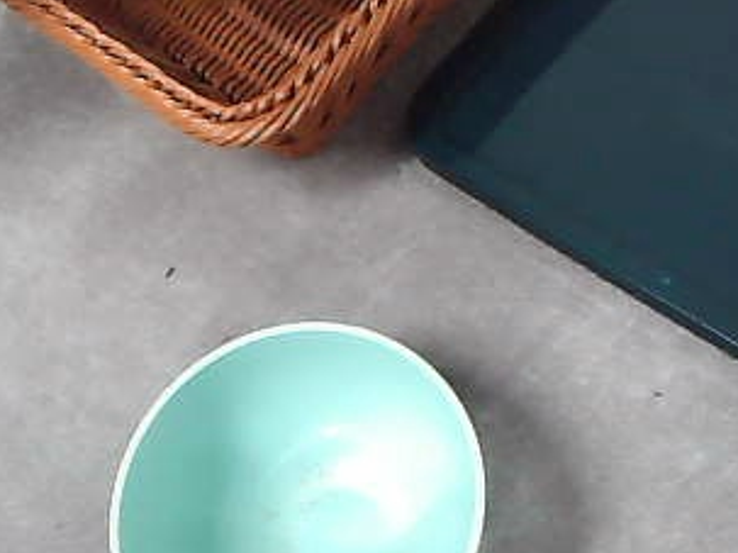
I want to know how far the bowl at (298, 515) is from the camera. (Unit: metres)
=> 0.385m
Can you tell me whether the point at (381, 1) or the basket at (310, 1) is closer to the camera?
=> The point at (381, 1)
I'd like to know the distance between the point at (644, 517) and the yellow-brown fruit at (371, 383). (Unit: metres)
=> Can't see any yellow-brown fruit
